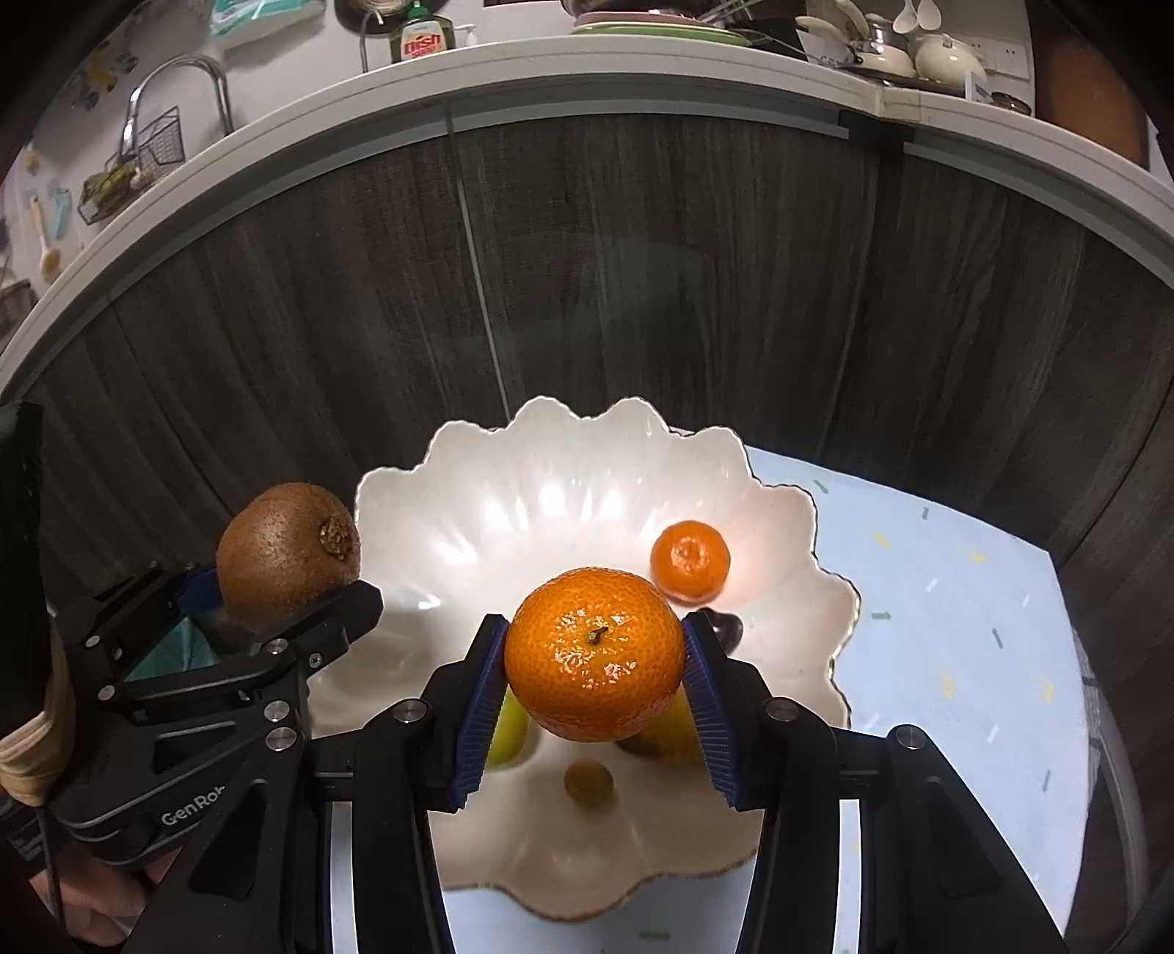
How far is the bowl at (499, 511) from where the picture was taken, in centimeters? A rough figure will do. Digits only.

30

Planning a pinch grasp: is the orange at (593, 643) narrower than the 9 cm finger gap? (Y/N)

Y

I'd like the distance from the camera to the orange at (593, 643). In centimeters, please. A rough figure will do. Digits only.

10

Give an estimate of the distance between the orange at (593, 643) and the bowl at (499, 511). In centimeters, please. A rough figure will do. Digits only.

21

